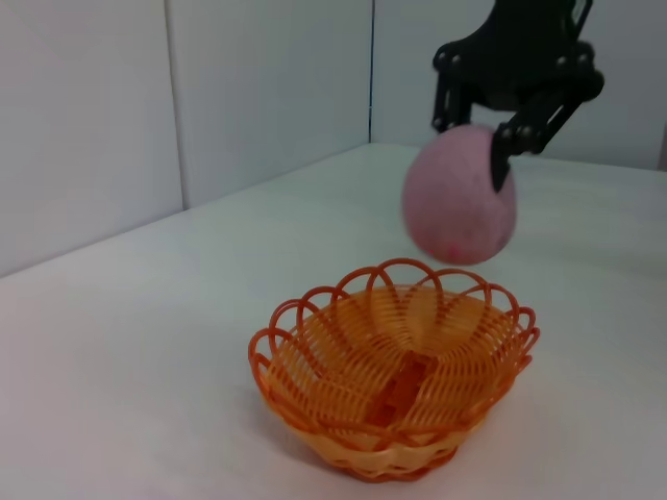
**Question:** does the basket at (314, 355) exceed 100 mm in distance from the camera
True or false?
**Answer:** True.

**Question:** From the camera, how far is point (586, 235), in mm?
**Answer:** 544 mm.

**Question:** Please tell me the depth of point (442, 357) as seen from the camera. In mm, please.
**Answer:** 339 mm.

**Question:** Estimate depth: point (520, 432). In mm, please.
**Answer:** 310 mm.

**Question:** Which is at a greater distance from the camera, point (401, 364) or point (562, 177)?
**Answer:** Point (562, 177).

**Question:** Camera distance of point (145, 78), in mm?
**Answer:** 523 mm.

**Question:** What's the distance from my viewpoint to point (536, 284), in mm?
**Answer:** 456 mm.

